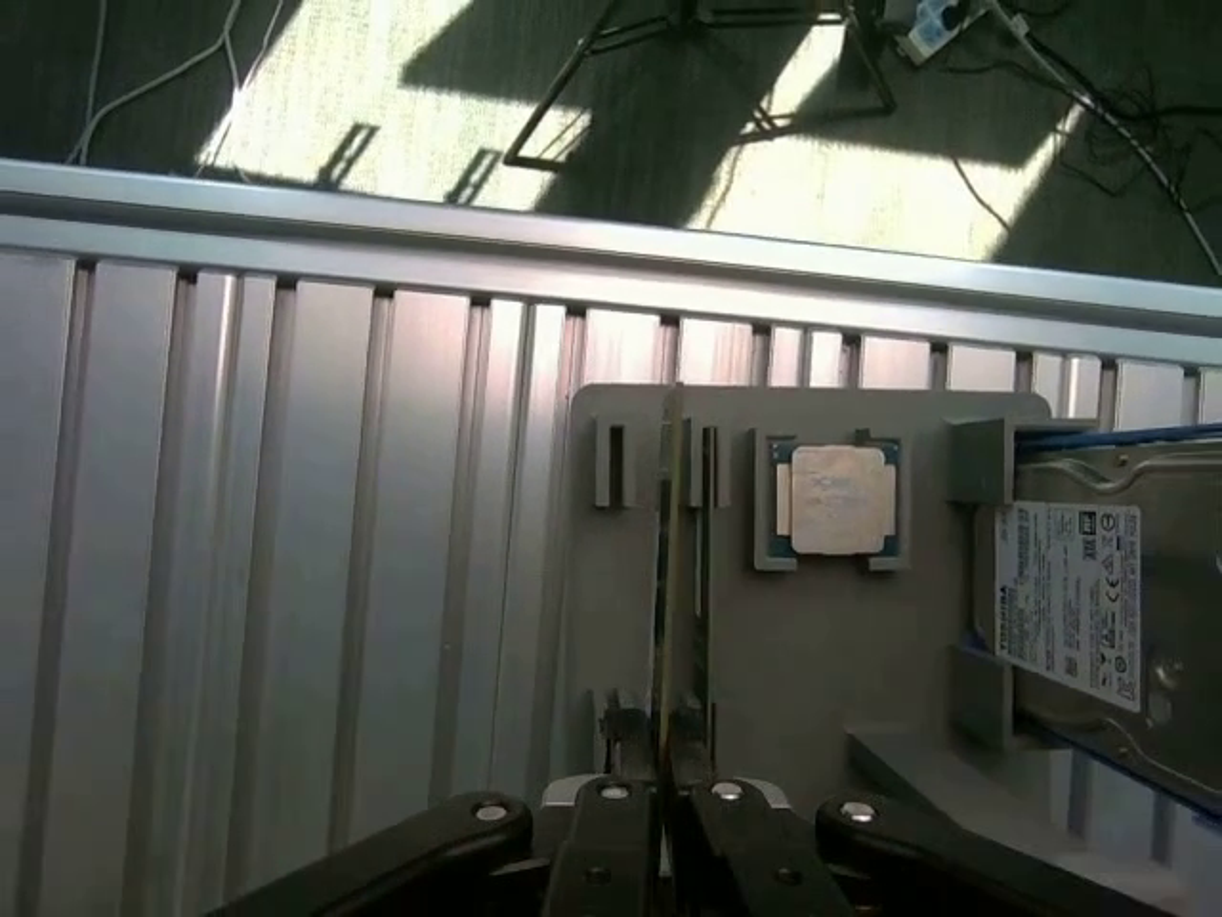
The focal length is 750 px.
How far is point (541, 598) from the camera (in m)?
0.312
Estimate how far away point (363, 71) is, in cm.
114.3
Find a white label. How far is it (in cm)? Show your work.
Pixel: (1066, 616)
Endpoints: (1068, 505), (1068, 684)
Span in pixels = 684 − 505 = 179 px
True span ≈ 6.1 cm
Depth = focal length × true span ÷ span in pixels = 750 × 6.1 ÷ 179 = 25.6 cm
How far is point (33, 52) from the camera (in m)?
1.111
